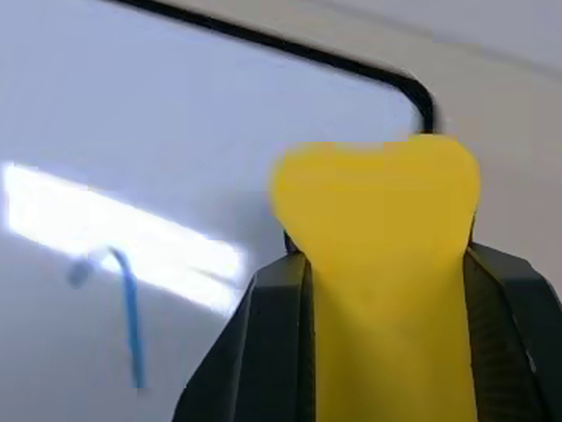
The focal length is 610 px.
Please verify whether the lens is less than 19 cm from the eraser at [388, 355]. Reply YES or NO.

YES.

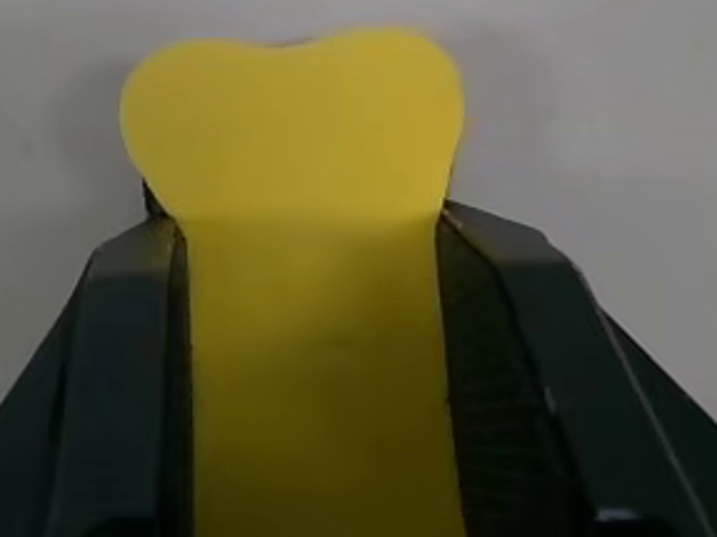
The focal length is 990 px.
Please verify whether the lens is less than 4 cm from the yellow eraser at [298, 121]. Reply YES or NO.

NO.

